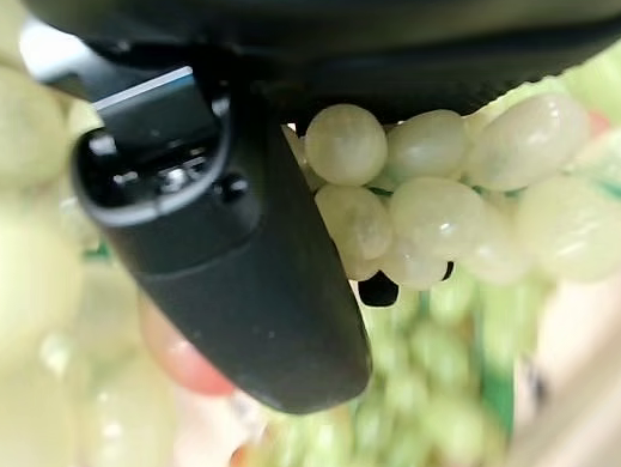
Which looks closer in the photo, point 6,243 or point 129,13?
point 129,13

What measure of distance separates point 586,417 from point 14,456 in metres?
0.190

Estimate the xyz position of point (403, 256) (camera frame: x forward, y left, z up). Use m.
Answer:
(0.094, -0.024, -0.006)

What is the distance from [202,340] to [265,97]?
0.048 meters

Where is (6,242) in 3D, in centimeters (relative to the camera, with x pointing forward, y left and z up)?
(7.7, 6.3, -0.2)

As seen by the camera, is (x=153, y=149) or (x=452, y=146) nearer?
(x=153, y=149)

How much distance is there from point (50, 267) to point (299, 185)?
2.40 inches

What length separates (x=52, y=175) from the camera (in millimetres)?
87

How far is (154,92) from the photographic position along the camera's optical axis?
0.050m

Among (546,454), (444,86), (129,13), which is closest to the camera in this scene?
(129,13)

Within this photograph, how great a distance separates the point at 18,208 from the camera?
8.6 centimetres

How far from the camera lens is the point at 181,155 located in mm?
56

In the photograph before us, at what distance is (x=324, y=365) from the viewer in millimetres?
87

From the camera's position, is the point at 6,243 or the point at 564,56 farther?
the point at 6,243

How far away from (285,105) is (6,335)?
0.225 feet

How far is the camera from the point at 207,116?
53 millimetres

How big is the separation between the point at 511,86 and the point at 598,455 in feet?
0.479

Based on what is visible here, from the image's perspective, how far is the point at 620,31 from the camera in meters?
0.049

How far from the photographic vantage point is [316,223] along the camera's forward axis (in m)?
0.073

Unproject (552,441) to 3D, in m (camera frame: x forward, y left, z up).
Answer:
(0.142, -0.096, -0.083)

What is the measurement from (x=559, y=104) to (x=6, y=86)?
12.1 centimetres

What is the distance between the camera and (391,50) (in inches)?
2.09

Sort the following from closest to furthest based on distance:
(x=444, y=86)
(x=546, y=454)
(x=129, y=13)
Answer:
(x=129, y=13)
(x=444, y=86)
(x=546, y=454)
